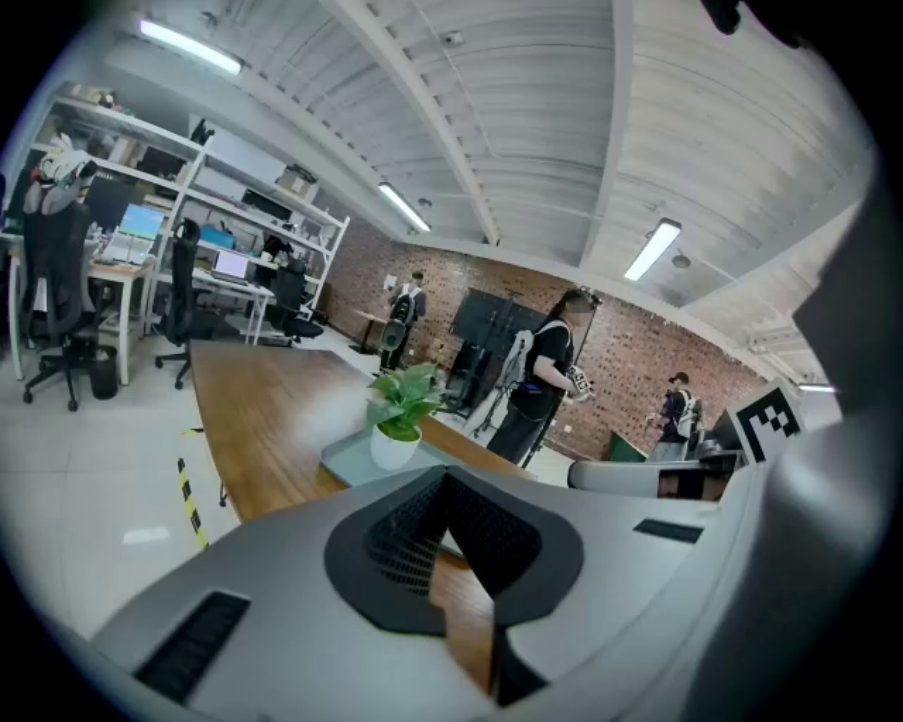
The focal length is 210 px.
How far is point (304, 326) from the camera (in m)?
2.204
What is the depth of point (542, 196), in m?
2.125
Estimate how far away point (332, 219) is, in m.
2.430
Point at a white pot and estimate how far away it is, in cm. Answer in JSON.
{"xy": [390, 454], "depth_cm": 38.1}
